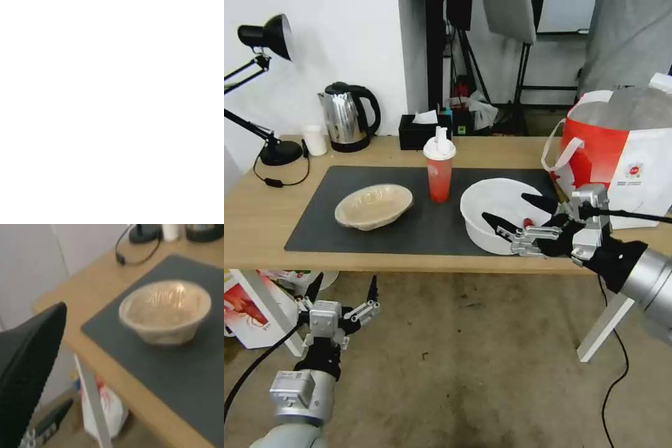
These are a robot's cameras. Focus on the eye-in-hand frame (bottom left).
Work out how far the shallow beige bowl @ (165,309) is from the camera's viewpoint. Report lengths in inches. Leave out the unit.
23.5
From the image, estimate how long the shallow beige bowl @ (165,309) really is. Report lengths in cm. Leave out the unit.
20.5
